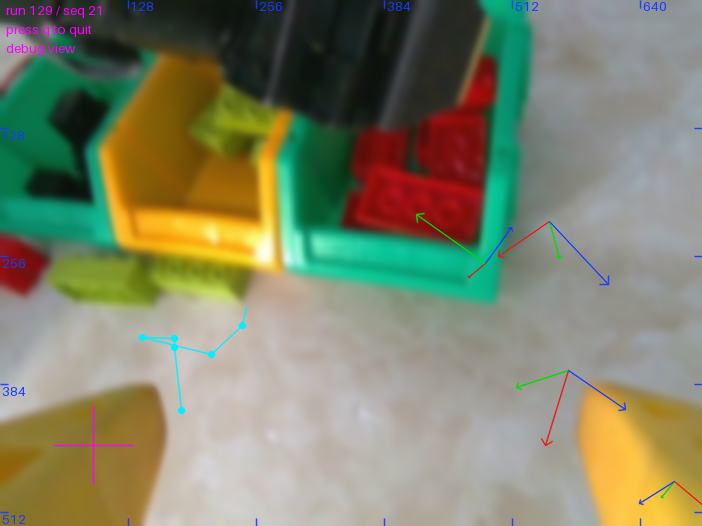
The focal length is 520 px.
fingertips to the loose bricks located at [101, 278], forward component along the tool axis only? The loose bricks located at [101, 278] are 20.8 centimeters ahead.
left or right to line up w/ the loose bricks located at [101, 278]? I'd say left.
